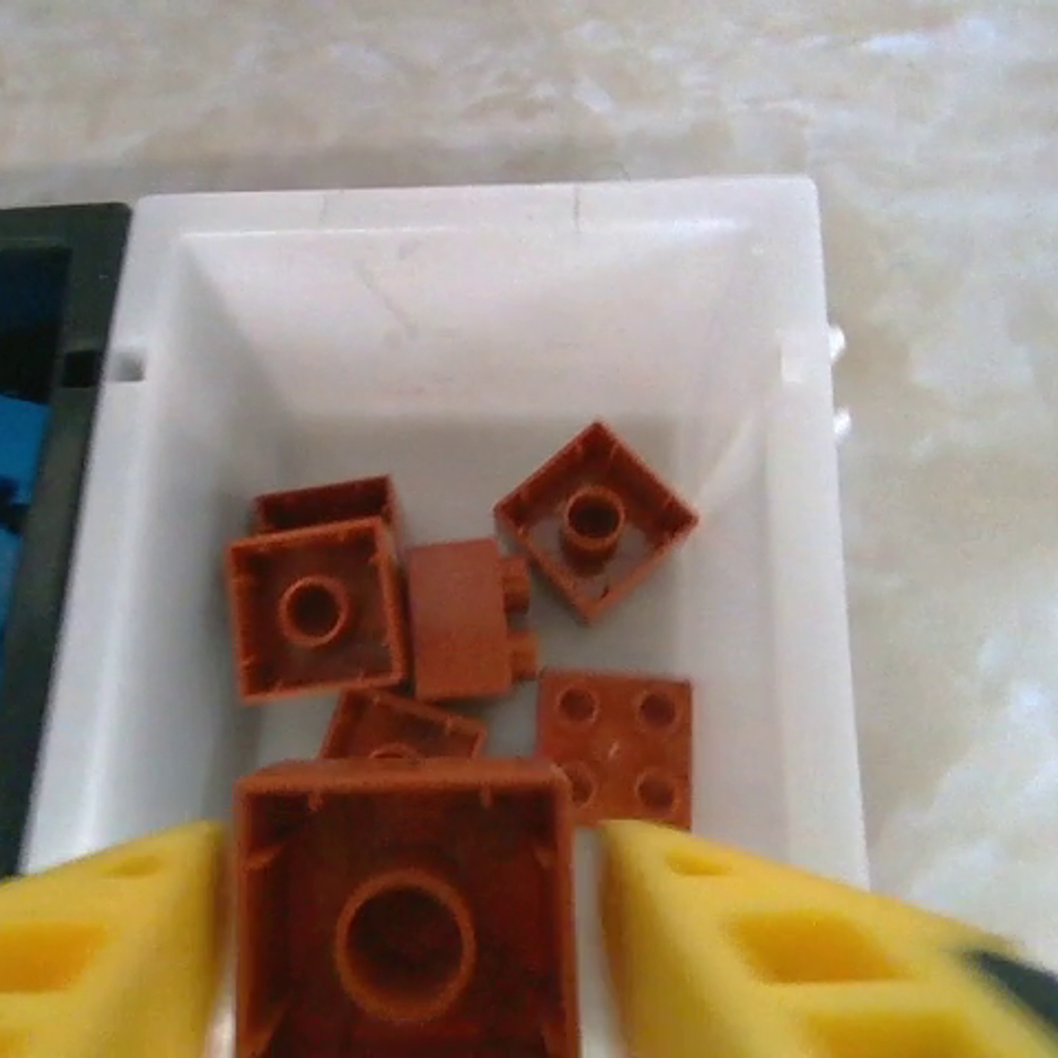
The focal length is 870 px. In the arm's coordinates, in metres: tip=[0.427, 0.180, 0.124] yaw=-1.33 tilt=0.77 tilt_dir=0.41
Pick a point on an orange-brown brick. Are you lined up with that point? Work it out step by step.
Orange-brown brick: pixel (404, 929)
Where the gripper would land if lowered vertically: (414, 865)
Error right in the picture ≈ -0.002 m
Error up in the picture ≈ -0.007 m
Picture right, in the arm's axes = (cos(yaw), sin(yaw)) = (cos(-1.33), sin(-1.33)) = (0.238, -0.971)
Picture up, in the arm's axes = (-sin(yaw), cos(yaw)) = (0.971, 0.238)
Move = error right · picture right + error up · picture up = -0.002 · (0.238, -0.971) + (-0.007) · (0.971, 0.238) = (-0.007, 0.000) m
New position = tip + move = (0.427, 0.180) + (-0.007, 0.000) = (0.420, 0.180) m
Length of the move = √((-0.007)² + 0.000²) = 0.007 m
Lined up (within 0.02 m)? 0.007 < 0.02, so yes
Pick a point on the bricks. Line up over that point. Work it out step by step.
Bricks: pixel (314, 611)
Where the gripper would land if lowered vertically: (414, 865)
Error right in the picture ≈ -0.031 m
Error up in the picture ≈ 0.046 m
Picture right, in the arm's axes = (cos(yaw), sin(yaw)) = (cos(-1.33), sin(-1.33)) = (0.238, -0.971)
Picture up, in the arm's axes = (-sin(yaw), cos(yaw)) = (0.971, 0.238)
Move = error right · picture right + error up · picture up = -0.031 · (0.238, -0.971) + 0.046 · (0.971, 0.238) = (0.037, 0.041) m
New position = tip + move = (0.427, 0.180) + (0.037, 0.041) = (0.464, 0.221) m
Length of the move = √(0.037² + 0.041²) = 0.055 m
Lined up already (within 0.02 m)? 0.055 ≥ 0.02, so no
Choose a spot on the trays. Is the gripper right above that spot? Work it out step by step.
Trays: pixel (474, 289)
Where the gripper would land if lowered vertically: (414, 865)
Error right in the picture ≈ 0.005 m
Error up in the picture ≈ 0.101 m
Picture right, in the arm's axes = (cos(yaw), sin(yaw)) = (cos(-1.33), sin(-1.33)) = (0.238, -0.971)
Picture up, in the arm's axes = (-sin(yaw), cos(yaw)) = (0.971, 0.238)
Move = error right · picture right + error up · picture up = 0.005 · (0.238, -0.971) + 0.101 · (0.971, 0.238) = (0.099, 0.019) m
New position = tip + move = (0.427, 0.180) + (0.099, 0.019) = (0.526, 0.199) m
Length of the move = √(0.099² + 0.019²) = 0.101 m
Lined up (within 0.02 m)? 0.101 ≥ 0.02, so no
